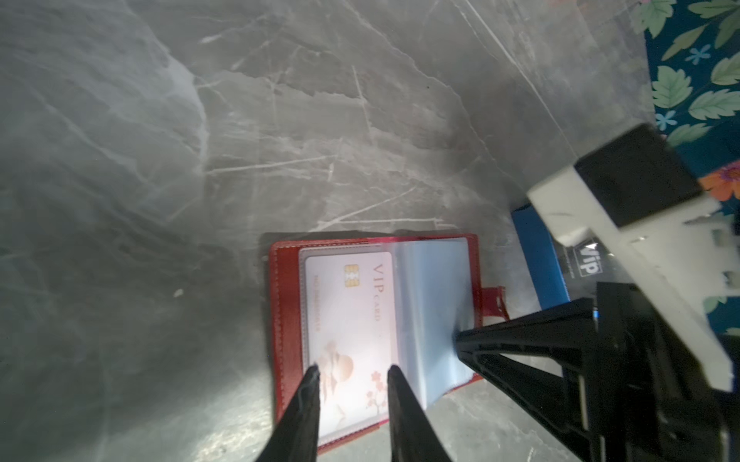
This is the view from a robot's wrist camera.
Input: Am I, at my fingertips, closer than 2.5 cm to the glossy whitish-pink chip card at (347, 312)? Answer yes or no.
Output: No
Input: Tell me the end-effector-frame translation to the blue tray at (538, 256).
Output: Shift 15.9 cm right, 3.6 cm down and 13.4 cm forward.
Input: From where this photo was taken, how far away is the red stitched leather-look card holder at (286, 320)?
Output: Close to 13.3 cm.
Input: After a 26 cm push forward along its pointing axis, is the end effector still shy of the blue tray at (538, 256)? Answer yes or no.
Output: No
